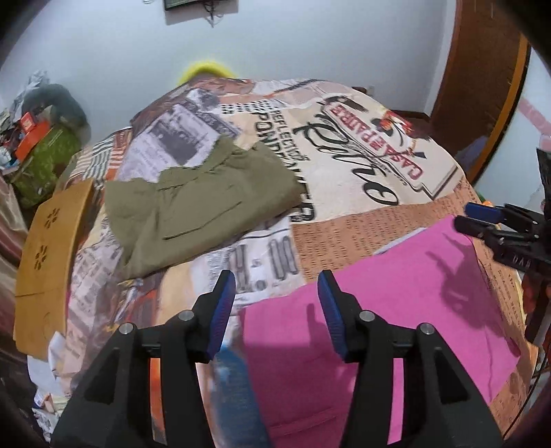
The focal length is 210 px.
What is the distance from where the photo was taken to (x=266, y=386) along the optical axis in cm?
12.0

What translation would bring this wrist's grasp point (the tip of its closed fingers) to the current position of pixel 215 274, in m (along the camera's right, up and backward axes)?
(-0.070, -0.025, -0.102)

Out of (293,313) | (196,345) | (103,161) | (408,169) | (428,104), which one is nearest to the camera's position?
(196,345)

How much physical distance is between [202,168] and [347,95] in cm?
39.8

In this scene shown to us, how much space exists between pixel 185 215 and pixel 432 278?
1.077 feet

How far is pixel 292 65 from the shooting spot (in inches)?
43.91

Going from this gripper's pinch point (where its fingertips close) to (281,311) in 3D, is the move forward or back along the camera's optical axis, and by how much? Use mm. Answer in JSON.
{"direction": "forward", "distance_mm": 40}

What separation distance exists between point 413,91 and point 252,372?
2337mm

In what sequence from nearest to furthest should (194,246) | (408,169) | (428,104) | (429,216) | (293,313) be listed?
(293,313) < (194,246) < (429,216) < (408,169) < (428,104)

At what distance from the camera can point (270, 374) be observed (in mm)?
126

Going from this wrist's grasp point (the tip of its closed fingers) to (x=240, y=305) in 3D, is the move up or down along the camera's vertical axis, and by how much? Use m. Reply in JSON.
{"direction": "down", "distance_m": 0.049}

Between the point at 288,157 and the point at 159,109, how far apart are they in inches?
15.42

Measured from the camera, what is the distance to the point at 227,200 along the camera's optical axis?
271 millimetres

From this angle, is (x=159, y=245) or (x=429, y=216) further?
(x=429, y=216)

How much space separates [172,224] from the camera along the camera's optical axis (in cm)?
27.1

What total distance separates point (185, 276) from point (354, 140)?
0.41m

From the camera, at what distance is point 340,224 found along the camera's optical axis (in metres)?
0.28

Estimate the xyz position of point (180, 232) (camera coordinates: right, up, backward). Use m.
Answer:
(-0.124, -0.013, -0.255)

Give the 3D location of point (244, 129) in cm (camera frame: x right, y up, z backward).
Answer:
(-7.0, 20.2, -42.5)

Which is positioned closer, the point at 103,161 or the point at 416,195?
the point at 416,195

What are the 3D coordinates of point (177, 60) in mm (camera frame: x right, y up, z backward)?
(-584, 948, -870)

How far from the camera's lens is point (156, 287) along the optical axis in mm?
240

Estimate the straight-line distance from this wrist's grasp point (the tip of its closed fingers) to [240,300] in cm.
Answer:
9.6

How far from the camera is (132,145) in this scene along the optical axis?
0.41m

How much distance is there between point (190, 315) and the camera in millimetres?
75

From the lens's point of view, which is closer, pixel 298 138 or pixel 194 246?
pixel 194 246

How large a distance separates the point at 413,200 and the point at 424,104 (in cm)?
223.2
